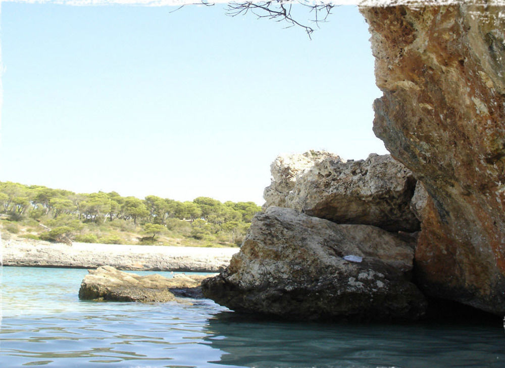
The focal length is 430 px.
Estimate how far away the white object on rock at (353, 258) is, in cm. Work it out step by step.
Opposite edges: (343, 256), (362, 260)
True span ~ 30.6 cm
Span in the image = sqrt((362 - 343)**2 + (260 - 256)**2) = 19 px
Depth = focal length * true span / span in the image = 430 * 30.6 / 19 = 692.5 cm
